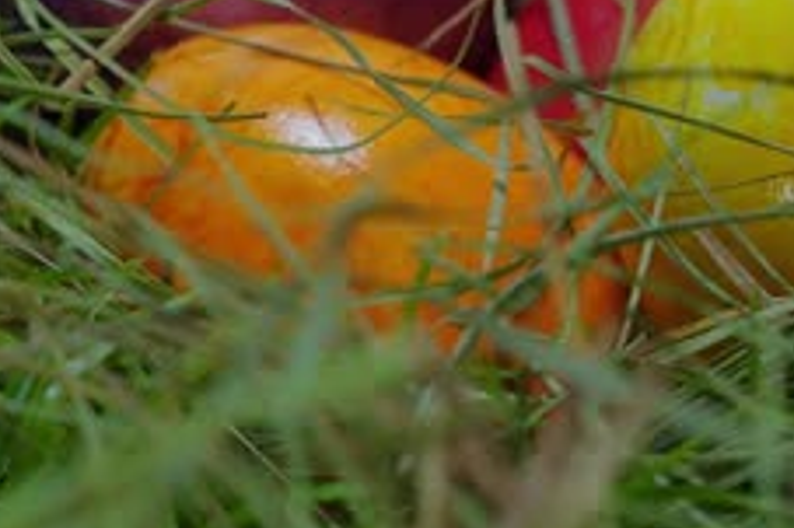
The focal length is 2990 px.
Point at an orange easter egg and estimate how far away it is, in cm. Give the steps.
Location: (358, 180)
Edges: (127, 103), (617, 284)
Apparent size = √((617 - 127)² + (284 - 103)²) = 522 px
Real size ≈ 5.5 cm
Distance = focal length · real size / apparent size = 2990 · 5.5 / 522 = 31.5 cm
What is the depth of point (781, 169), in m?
0.317
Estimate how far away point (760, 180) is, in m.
0.313
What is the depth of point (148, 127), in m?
0.318
